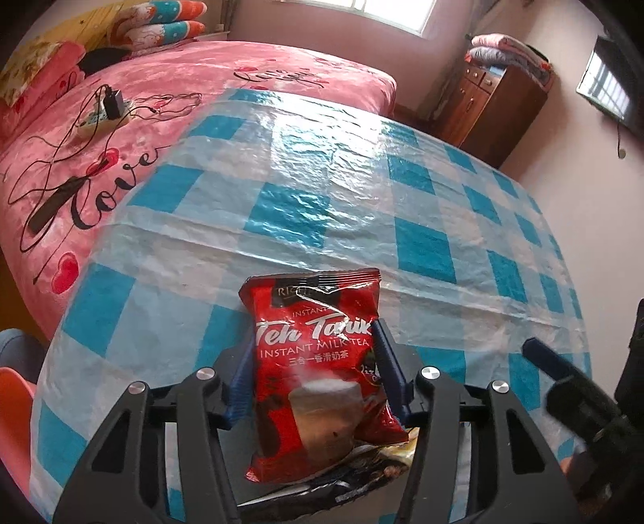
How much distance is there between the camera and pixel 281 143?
0.756ft

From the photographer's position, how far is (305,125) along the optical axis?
262 millimetres

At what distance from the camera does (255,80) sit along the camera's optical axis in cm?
55.8

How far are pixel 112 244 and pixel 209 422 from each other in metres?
0.150

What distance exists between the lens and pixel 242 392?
3.09 inches

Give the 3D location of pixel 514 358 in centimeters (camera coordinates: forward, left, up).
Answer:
(15.2, -17.0, -8.2)

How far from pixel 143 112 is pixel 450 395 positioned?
713mm

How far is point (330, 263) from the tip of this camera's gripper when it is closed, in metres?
0.048

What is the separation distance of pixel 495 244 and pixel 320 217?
20.3 cm

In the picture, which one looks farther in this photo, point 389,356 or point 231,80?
point 231,80

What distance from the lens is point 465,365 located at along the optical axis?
14.1 centimetres

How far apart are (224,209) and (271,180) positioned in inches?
1.94

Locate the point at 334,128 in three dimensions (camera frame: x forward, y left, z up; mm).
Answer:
(273, -20, 166)

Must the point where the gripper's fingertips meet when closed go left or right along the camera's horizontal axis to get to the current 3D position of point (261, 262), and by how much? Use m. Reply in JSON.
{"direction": "left", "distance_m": 0.035}

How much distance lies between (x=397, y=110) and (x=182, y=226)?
2515 mm

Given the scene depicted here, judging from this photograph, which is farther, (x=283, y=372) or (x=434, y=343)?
(x=434, y=343)

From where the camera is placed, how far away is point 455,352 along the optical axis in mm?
146

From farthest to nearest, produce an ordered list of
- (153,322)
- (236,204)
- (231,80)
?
(231,80) → (236,204) → (153,322)

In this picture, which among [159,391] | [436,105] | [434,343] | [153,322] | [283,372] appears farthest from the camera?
[436,105]

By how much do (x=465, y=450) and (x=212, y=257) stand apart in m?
0.204

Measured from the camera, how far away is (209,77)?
552 millimetres

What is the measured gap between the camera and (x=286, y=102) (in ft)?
0.973

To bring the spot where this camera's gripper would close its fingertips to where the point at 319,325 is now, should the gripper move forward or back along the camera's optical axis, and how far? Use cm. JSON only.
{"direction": "back", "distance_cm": 2.3}

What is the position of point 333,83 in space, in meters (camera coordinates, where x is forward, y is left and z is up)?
(0.652, -0.050, 0.588)

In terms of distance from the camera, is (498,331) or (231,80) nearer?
(498,331)

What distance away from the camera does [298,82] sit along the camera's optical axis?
0.598m

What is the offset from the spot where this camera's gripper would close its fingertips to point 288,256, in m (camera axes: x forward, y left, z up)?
(0.029, 0.019, 0.040)
